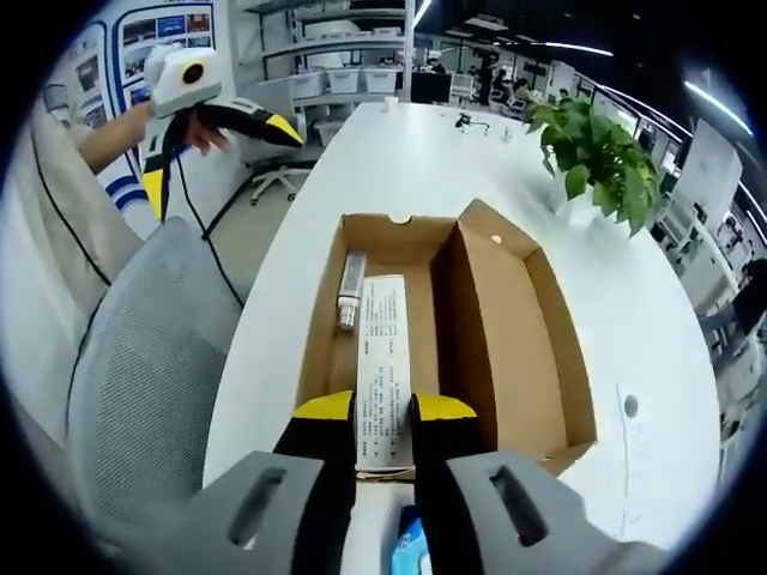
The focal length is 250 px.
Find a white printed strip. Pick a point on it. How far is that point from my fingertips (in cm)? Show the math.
Where the fingertips would meet: at (405, 386), depth ≈ 12.8 cm
White printed strip: at (385, 446), depth ≈ 9.5 cm
Forward = object depth − fingertip depth = 9.5 − 12.8 = -3.3 cm
Right of the fingertips ≈ -1.1 cm
Down from the fingertips ≈ 1.7 cm
Distance = √(forward² + right² + down²) = √((-3.3)² + (-1.1)² + 1.7²) = 3.9 cm
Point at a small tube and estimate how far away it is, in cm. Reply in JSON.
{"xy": [350, 292], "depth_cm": 31.0}
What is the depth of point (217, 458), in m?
0.191
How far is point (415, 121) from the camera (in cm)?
93.9
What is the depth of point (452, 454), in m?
0.062
